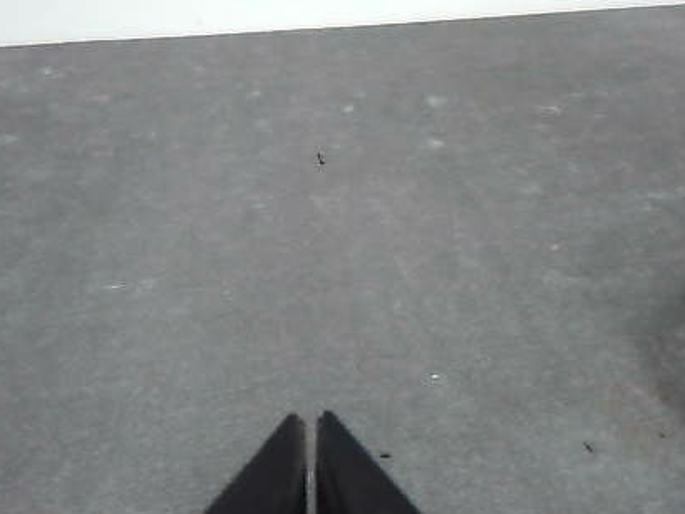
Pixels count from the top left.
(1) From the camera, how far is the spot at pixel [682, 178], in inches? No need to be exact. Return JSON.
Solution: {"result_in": 18}
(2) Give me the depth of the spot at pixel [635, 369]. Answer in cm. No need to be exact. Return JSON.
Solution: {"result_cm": 31}
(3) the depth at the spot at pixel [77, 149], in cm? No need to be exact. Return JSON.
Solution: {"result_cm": 49}
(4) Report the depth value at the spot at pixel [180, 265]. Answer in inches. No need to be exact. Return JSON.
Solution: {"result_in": 15}
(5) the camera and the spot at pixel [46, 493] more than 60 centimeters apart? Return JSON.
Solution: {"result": false}
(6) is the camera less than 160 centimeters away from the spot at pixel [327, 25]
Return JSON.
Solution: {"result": true}
